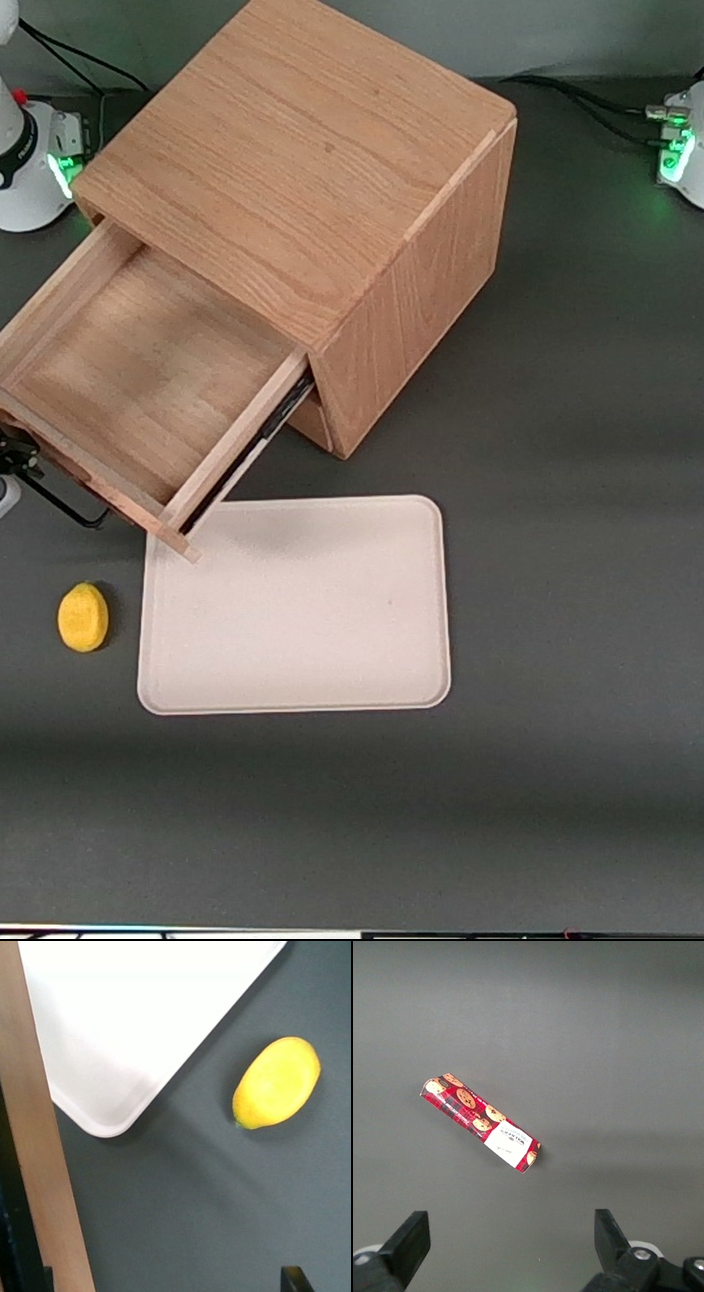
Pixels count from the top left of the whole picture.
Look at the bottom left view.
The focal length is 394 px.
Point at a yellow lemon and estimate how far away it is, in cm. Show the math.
Position in the image: (277, 1082)
Edges: (236, 1124), (313, 1047)
Span in pixels = sqrt((313 - 236)^2 + (1124 - 1047)^2) = 109 px
Real span: about 8.8 cm
Depth = focal length * real span / span in pixels = 394 * 8.8 / 109 = 31.8 cm
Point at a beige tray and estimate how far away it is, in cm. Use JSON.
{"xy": [153, 987], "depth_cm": 35.8}
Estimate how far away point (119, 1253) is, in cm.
40.2
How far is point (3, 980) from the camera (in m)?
0.185
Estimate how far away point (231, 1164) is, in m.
0.370
